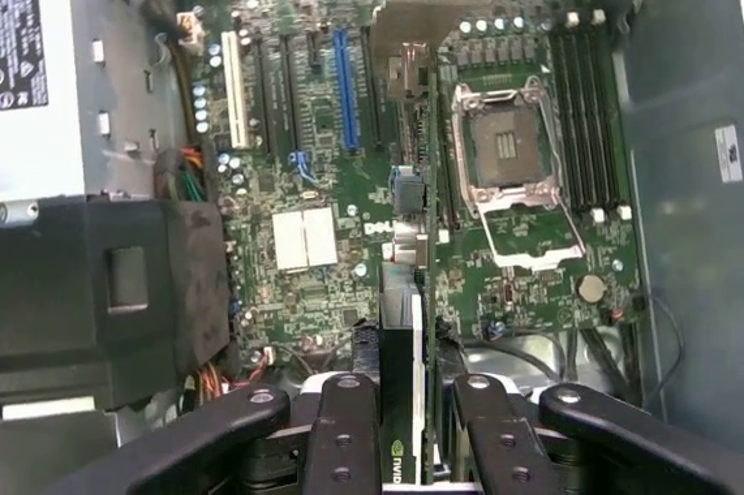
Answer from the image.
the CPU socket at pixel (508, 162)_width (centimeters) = 7.9
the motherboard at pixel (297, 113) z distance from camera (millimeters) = 386
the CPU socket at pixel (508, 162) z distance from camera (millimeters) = 386
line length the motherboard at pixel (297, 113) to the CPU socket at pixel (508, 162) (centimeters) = 16.3
